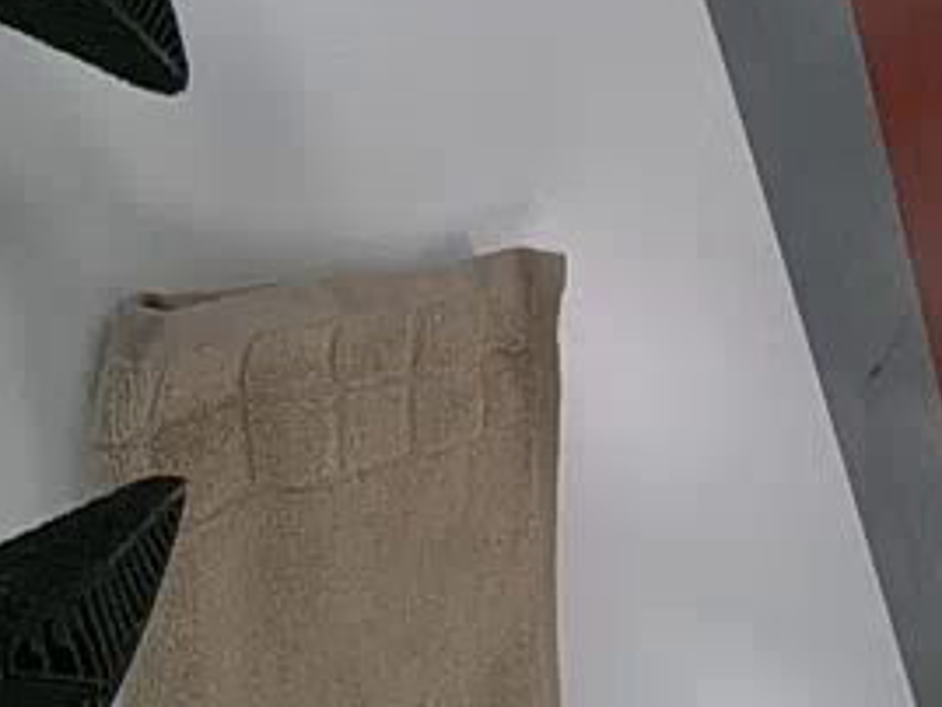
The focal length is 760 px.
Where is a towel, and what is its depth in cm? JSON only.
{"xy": [344, 400], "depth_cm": 25.4}
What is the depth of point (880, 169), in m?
2.036
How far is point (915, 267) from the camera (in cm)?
218.2
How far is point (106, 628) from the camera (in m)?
0.147
